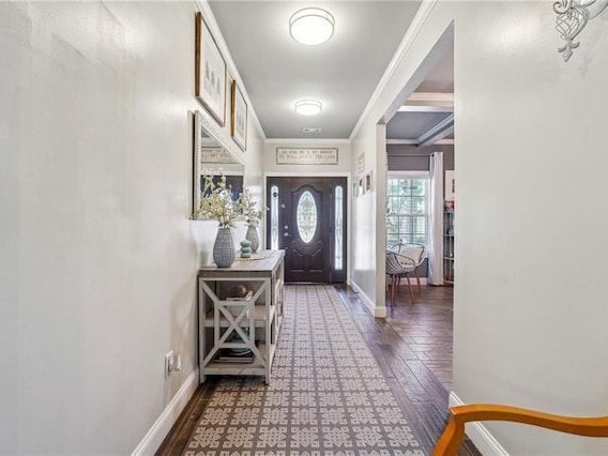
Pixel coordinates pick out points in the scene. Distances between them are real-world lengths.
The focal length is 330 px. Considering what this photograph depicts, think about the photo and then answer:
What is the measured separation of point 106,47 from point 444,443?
5.19ft

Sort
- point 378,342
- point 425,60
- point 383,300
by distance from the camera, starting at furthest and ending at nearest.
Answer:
point 383,300, point 378,342, point 425,60

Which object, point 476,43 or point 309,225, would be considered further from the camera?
point 309,225

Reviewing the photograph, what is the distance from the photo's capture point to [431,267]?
235 inches

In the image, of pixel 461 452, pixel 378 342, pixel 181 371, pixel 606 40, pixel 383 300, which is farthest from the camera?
pixel 383 300

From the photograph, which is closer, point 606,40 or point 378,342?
point 606,40

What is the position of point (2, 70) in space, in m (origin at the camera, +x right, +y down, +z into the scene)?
(-0.67, -0.35, 0.74)

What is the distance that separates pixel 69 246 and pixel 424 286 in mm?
5782

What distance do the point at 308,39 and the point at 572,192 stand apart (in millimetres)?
2024

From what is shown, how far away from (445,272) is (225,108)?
16.3 ft

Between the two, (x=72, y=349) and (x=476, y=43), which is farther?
(x=476, y=43)

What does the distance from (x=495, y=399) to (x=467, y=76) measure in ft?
5.04

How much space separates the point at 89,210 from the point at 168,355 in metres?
0.93

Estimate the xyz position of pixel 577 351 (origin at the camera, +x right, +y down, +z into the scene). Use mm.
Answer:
(826, 373, 987)

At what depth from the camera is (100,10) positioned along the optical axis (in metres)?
1.09

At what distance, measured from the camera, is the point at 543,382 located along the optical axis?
1.12 meters

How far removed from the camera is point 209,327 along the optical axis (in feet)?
7.38

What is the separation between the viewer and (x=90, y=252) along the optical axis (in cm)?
104

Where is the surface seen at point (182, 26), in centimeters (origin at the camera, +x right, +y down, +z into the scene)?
(-69, -114, 187)

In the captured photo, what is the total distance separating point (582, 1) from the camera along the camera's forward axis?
0.93 m

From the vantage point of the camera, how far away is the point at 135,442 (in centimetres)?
134

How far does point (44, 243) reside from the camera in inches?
33.7

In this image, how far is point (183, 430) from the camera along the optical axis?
1.69 metres
